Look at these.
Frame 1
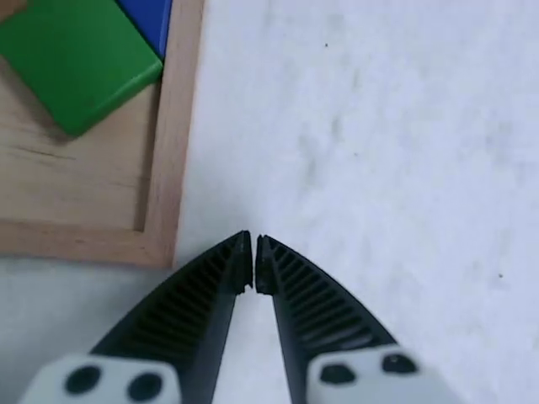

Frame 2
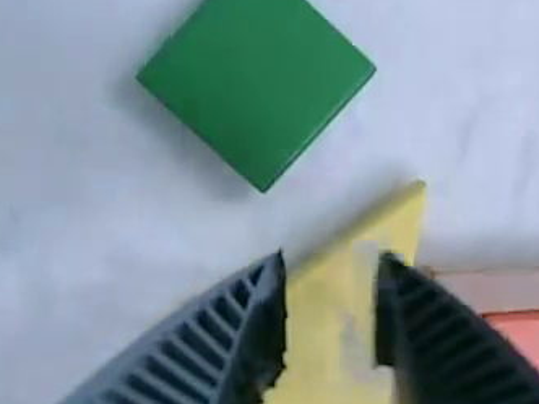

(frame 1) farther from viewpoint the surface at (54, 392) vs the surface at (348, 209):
The surface at (348, 209).
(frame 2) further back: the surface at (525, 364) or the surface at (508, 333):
The surface at (508, 333).
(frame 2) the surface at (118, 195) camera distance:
0.154 metres.
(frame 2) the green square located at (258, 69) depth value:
0.145 metres.
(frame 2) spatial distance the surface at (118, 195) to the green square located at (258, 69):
0.039 metres.
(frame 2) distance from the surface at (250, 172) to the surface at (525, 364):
0.066 metres.
